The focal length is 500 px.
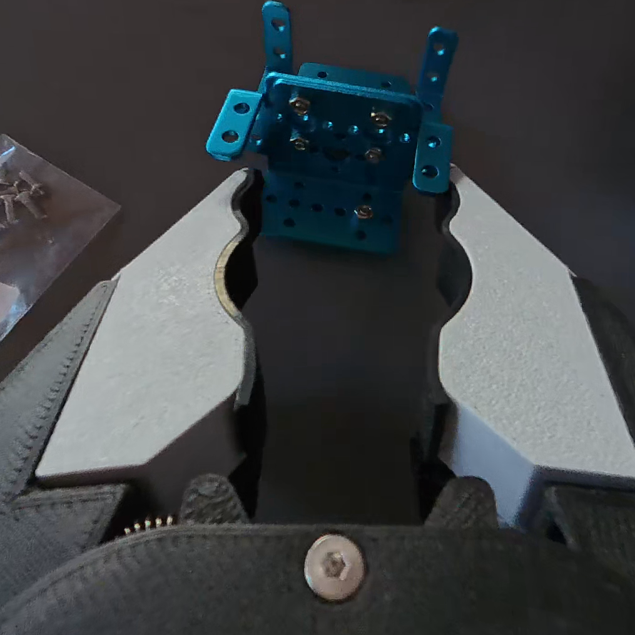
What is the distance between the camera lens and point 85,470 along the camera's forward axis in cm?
7.0

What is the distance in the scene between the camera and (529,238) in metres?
0.10

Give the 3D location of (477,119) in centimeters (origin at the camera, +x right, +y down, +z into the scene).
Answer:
(5.5, -6.8, 15.8)

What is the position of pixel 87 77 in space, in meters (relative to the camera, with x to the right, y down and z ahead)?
(-0.072, -0.076, 0.151)

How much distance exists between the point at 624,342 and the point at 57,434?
3.29 inches

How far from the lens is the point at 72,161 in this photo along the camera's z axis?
0.15 m

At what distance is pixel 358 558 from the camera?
0.06 m

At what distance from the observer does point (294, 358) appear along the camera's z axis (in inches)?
5.80

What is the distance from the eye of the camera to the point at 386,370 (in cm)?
14.9

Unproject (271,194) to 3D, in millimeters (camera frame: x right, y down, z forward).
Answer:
(-13, -36, 140)

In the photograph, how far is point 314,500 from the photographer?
144 mm

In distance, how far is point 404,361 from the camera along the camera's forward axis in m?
0.15

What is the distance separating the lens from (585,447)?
2.65 inches
